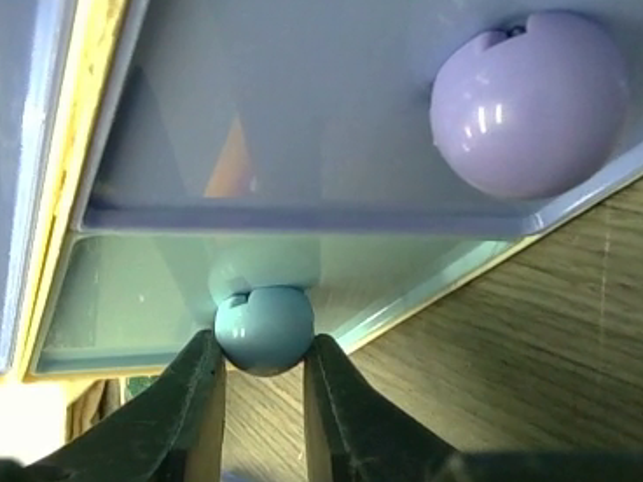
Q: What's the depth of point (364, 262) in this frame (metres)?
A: 0.125 m
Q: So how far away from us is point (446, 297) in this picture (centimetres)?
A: 14.4 cm
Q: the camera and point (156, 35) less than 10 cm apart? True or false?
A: True
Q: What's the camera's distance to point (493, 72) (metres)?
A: 0.068 m
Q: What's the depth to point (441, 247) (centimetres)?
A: 12.6 cm
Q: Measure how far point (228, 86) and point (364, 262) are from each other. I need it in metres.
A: 0.062 m
